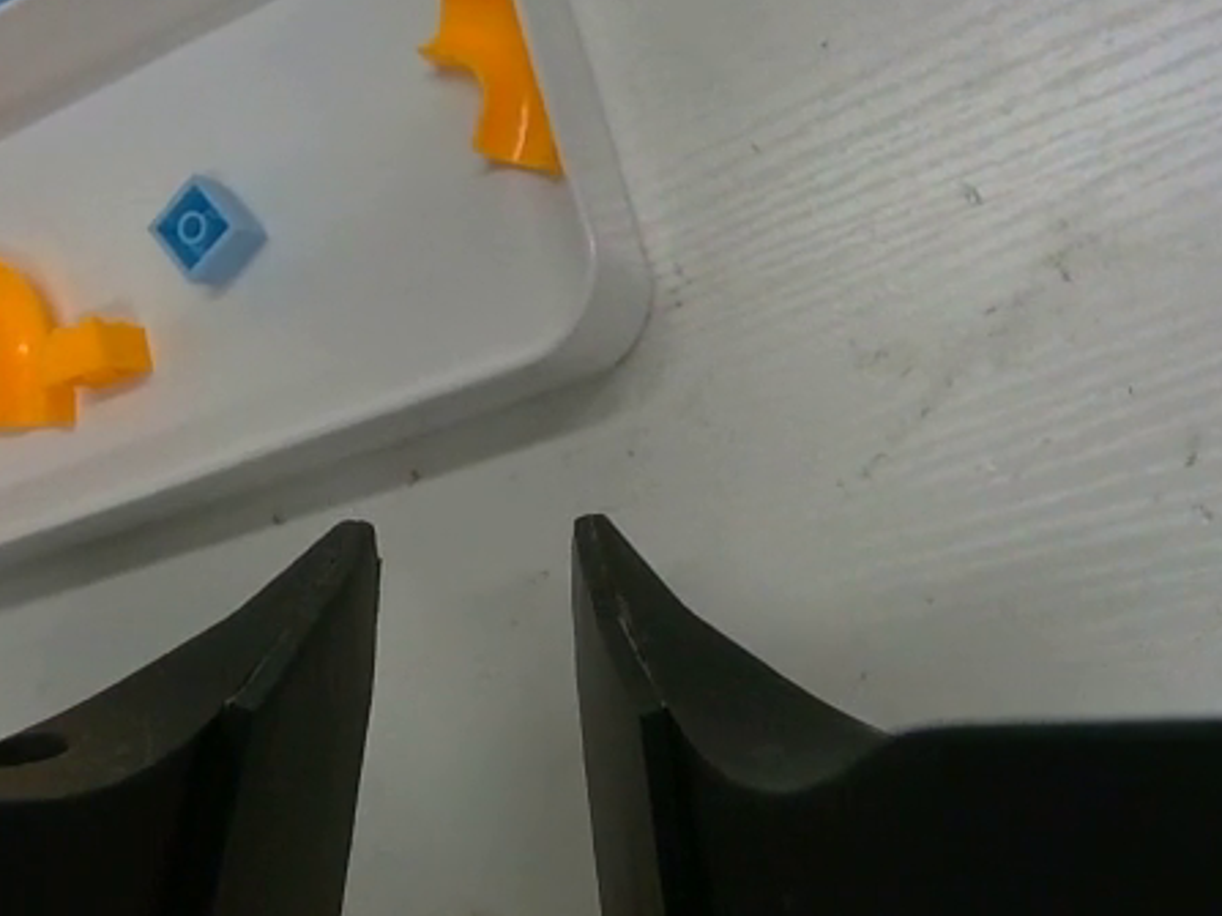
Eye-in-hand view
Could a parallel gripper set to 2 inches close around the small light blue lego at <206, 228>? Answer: Yes.
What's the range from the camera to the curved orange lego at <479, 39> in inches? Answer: 7.9 inches.
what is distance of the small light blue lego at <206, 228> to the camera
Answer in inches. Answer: 8.5 inches.
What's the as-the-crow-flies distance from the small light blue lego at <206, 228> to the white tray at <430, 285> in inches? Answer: 1.9 inches.
